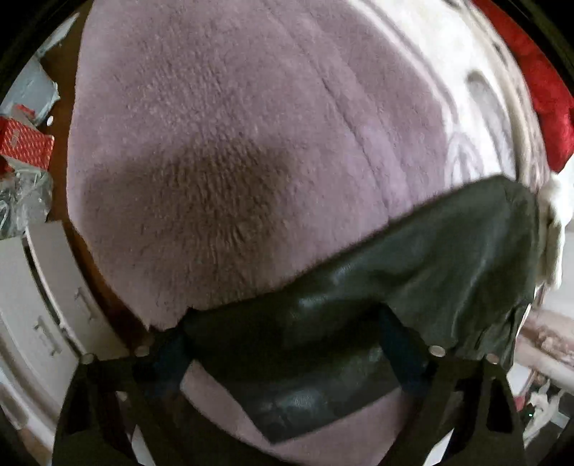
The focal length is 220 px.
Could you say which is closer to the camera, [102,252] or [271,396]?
[102,252]

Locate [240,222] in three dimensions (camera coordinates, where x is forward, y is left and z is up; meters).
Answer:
(0.093, 0.021, 0.009)

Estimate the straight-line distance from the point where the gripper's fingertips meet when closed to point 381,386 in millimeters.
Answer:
107

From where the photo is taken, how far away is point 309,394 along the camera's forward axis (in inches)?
4.53

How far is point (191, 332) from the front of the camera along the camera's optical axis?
95mm

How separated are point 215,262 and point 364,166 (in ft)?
0.278

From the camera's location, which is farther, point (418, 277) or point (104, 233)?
point (418, 277)

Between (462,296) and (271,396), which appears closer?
(271,396)

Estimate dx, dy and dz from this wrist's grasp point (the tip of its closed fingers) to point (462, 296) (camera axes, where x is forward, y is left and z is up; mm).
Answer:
(9, -147, -11)

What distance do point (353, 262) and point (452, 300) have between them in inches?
4.24

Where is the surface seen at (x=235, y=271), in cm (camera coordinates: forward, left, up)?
(9.6, 2.4, -1.3)

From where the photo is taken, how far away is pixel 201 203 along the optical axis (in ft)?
0.283

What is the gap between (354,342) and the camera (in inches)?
4.58

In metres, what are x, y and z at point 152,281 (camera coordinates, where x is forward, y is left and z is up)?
(0.086, 0.063, -0.018)

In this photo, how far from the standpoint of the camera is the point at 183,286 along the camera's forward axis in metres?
0.089

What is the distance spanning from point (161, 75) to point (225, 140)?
51 millimetres

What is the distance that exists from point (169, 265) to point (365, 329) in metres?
0.110

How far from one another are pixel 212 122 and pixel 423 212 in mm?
128

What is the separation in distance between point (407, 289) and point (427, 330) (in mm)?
52

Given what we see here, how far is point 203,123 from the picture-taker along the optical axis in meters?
0.079

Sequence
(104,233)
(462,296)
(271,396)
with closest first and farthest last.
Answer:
(104,233) → (271,396) → (462,296)

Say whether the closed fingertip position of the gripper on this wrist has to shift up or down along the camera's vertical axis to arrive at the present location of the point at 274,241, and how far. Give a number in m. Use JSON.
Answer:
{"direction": "up", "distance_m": 0.036}

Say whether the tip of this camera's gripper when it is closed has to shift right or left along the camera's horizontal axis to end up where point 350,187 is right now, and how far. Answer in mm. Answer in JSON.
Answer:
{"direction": "right", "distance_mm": 30}

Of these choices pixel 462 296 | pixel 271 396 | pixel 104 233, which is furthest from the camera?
pixel 462 296

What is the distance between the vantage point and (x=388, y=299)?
0.116 m

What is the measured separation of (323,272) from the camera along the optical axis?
106 mm

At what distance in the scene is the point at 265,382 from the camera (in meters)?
0.106
